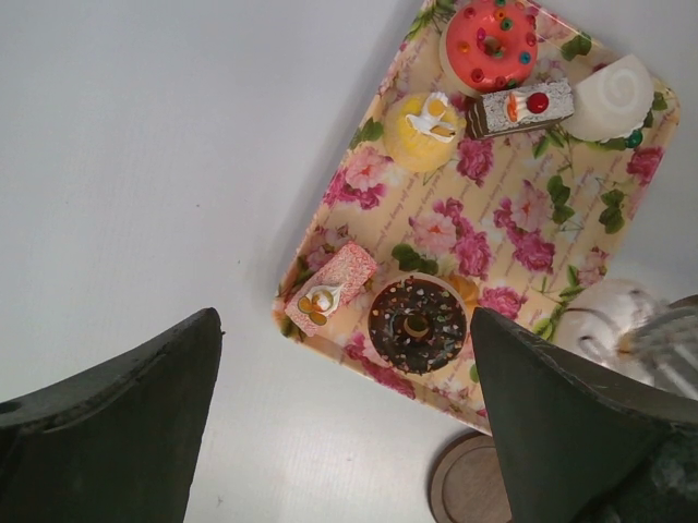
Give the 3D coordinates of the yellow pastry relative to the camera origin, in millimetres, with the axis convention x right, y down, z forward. (48, -92, 308)
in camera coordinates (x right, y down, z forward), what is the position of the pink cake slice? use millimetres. (-1, 3, 306)
